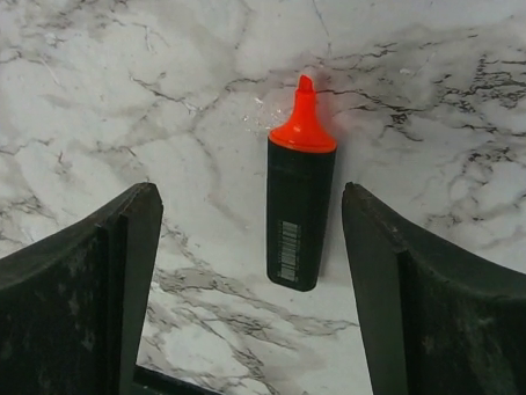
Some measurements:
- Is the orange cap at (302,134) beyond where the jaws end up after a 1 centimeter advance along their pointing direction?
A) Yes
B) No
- A
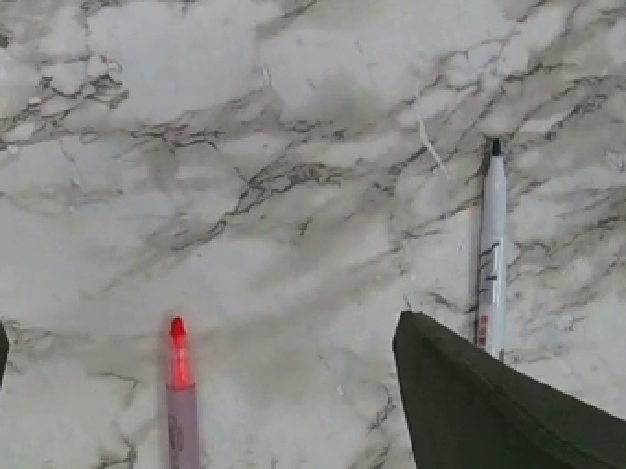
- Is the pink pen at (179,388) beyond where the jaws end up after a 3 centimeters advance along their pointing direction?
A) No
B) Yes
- B
